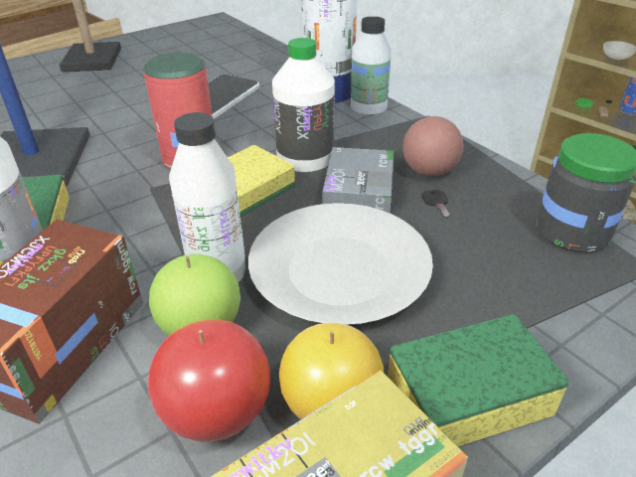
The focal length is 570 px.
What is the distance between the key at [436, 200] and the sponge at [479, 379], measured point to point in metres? It comes to 0.264 m.
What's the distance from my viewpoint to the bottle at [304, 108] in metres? Depth: 0.609 m.
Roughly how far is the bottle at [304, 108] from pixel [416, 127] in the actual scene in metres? Roughly 0.124 m.
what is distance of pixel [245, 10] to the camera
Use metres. Somewhere near 2.746 m.
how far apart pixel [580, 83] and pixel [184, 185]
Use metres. About 1.834 m.
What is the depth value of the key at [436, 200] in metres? 0.607 m.
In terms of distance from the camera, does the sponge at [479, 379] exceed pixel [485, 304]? no
